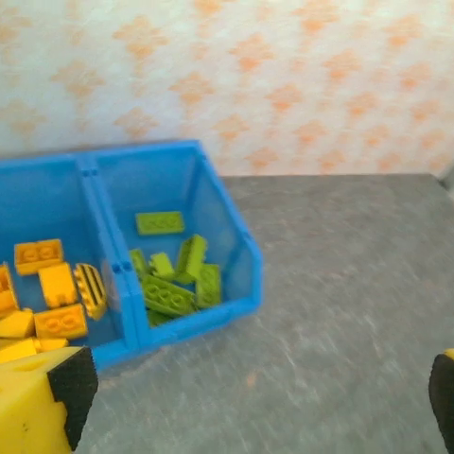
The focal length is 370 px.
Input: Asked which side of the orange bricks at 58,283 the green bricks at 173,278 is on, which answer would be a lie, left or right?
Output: left
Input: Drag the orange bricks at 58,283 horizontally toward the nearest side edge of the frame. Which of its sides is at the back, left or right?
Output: right
